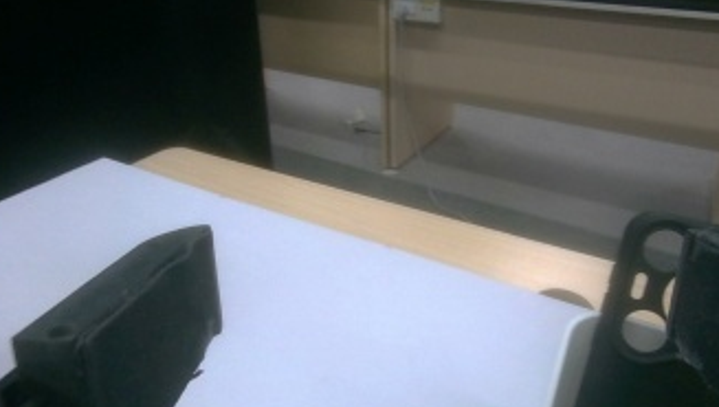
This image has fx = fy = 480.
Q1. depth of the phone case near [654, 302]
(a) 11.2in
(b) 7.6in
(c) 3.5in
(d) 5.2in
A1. b

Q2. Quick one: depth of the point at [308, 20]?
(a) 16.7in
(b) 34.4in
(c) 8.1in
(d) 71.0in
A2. d

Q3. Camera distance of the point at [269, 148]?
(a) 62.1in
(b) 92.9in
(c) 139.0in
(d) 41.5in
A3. a

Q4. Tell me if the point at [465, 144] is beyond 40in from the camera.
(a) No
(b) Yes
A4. b

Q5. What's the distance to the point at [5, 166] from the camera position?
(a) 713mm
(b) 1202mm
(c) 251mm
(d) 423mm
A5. b

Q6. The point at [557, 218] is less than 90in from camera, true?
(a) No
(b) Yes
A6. b

